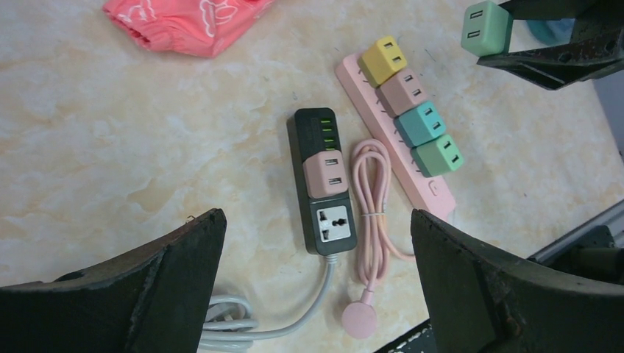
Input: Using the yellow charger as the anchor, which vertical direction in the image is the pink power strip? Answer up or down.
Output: down
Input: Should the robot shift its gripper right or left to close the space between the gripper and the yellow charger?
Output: right
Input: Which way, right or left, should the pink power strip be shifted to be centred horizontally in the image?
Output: left
